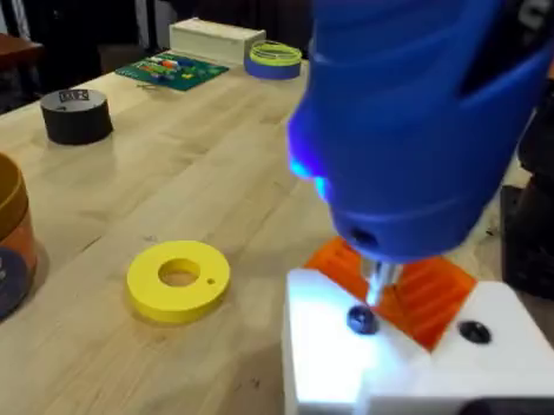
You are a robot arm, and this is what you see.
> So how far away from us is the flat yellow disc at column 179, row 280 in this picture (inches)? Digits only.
15.2
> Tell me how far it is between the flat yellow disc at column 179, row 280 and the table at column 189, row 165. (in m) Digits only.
0.213
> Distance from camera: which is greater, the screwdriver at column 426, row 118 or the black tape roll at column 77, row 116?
black tape roll
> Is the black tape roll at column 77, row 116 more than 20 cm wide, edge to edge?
no
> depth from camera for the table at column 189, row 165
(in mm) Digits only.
557
